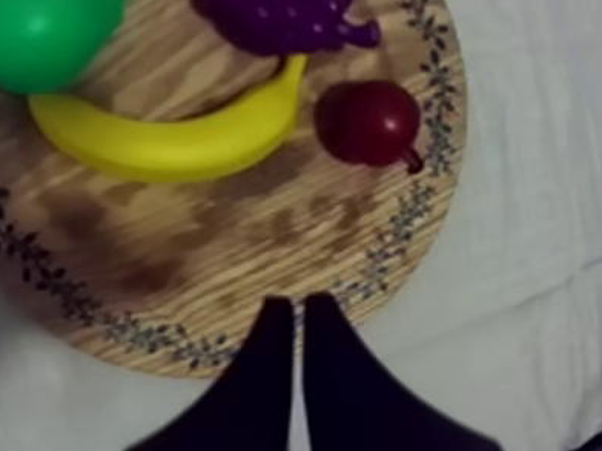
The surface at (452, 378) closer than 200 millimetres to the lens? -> No.
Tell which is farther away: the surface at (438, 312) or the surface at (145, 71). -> The surface at (438, 312).
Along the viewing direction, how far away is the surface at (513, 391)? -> Around 429 millimetres.
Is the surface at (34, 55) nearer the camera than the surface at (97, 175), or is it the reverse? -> The surface at (34, 55).
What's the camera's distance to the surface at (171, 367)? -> Around 335 millimetres.
